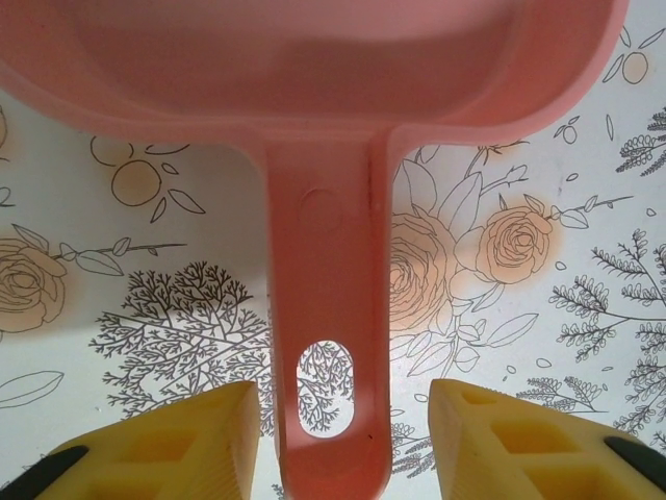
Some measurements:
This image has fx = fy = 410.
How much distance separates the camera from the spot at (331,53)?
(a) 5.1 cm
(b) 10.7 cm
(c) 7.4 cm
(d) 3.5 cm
b
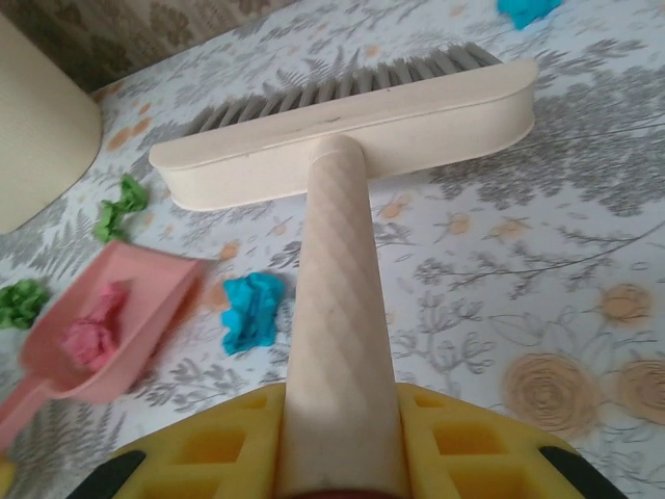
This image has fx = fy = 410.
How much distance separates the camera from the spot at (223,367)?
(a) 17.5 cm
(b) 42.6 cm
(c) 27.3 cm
c
